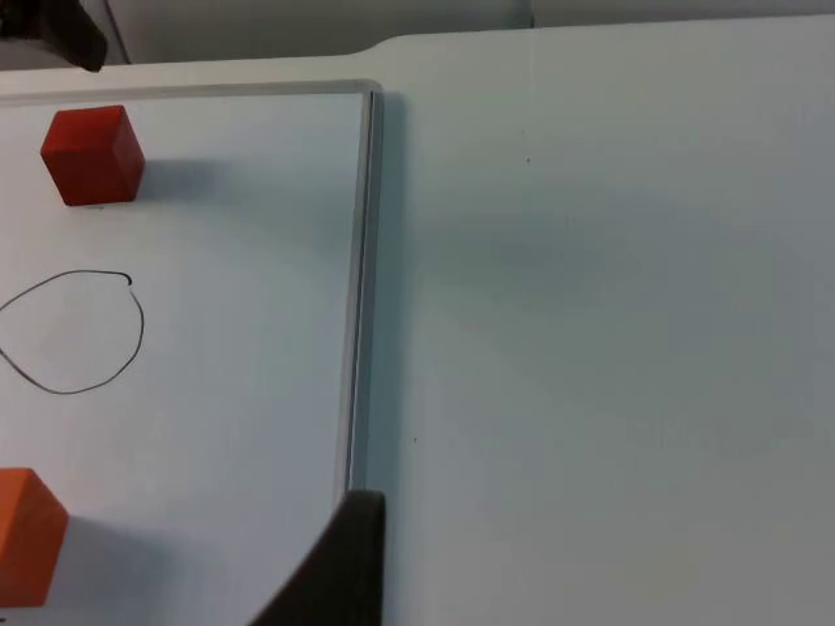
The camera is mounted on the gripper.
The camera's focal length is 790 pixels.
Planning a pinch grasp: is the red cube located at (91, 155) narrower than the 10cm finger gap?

Yes.

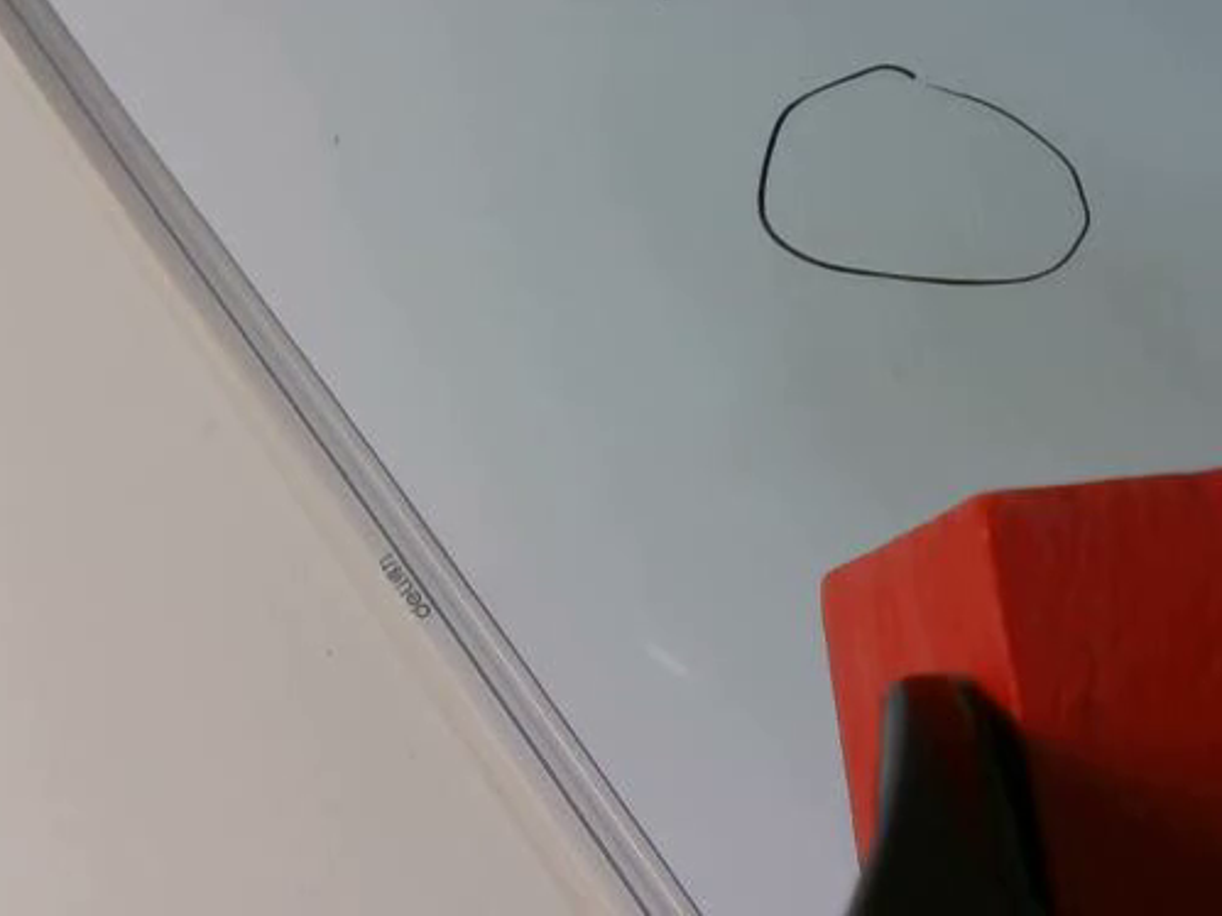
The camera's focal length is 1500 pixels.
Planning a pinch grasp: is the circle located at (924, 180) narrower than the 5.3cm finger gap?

No.

